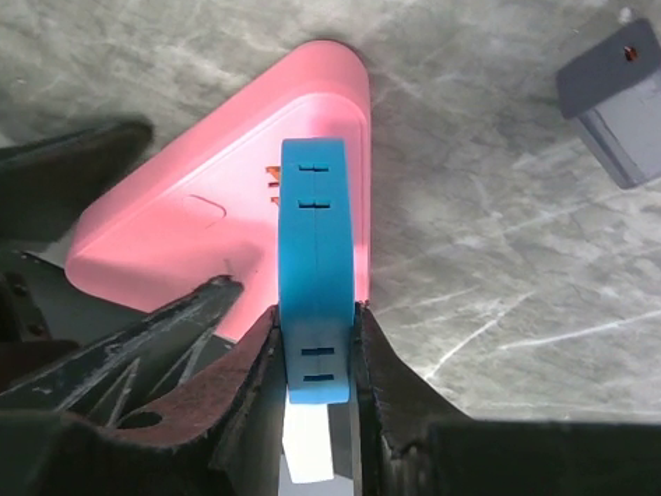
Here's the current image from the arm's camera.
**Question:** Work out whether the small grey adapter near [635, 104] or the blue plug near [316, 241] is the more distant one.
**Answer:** the small grey adapter

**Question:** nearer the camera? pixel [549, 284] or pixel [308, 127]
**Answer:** pixel [308, 127]

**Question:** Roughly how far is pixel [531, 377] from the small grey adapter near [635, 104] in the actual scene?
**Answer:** 19.2 centimetres

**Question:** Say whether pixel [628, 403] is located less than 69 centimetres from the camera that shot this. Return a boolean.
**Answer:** true

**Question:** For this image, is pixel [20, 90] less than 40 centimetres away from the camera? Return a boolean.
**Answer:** true

